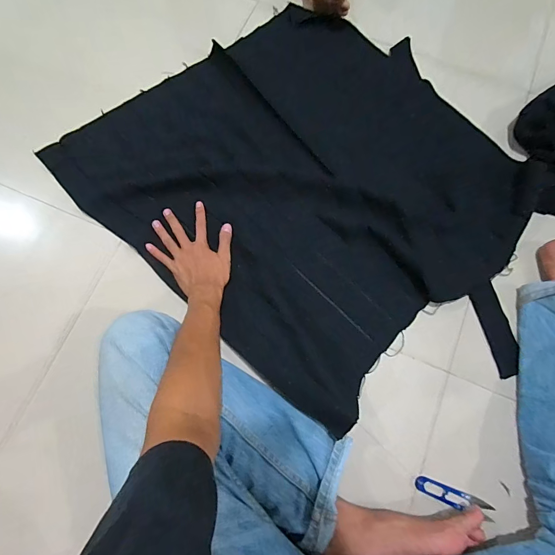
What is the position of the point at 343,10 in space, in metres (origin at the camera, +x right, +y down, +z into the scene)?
(0.128, -0.525, 0.700)

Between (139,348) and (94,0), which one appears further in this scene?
(94,0)

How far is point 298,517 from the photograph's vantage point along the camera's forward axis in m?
0.457

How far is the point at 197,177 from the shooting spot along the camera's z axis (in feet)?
2.124

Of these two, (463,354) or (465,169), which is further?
(465,169)

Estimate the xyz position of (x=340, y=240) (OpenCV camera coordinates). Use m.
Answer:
(0.109, -0.066, 0.622)

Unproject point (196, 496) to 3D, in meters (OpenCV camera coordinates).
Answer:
(-0.060, 0.162, 0.256)

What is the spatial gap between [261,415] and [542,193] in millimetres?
620

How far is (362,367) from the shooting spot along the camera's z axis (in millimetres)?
570

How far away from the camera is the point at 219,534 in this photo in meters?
0.394

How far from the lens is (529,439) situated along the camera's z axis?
1.741 feet

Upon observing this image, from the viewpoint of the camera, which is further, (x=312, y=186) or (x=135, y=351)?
(x=312, y=186)

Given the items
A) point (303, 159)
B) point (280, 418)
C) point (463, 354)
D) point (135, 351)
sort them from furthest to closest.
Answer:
1. point (303, 159)
2. point (463, 354)
3. point (280, 418)
4. point (135, 351)

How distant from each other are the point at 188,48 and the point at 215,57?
0.074 m

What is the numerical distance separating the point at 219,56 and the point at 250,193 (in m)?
0.305

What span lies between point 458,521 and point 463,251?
0.410 metres

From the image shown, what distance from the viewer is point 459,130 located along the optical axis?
2.224 ft

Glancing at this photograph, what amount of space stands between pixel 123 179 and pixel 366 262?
467 mm

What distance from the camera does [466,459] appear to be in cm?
54.5

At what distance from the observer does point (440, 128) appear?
67.9 cm

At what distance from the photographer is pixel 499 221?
63.6 centimetres

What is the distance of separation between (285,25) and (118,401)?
30.83 inches

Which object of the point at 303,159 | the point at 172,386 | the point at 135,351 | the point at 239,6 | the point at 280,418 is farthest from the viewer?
the point at 239,6
